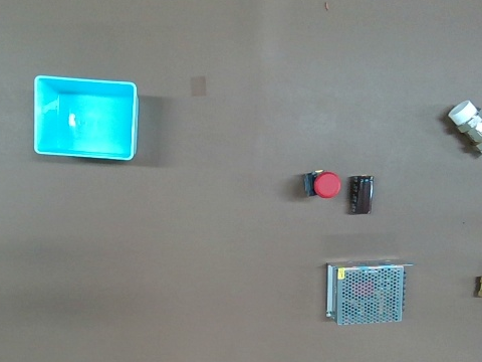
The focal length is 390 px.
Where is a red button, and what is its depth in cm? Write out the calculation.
Location: (328, 183)
Endpoints: (314, 185), (340, 185)
Size in the image = 340 − 314 = 26 px
Actual size ≈ 3.8 cm
Distance = focal length × actual size / size in the image = 390 × 3.8 / 26 = 57.0 cm
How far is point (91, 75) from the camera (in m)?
0.61
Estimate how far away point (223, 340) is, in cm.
68.5
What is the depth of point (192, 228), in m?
0.65
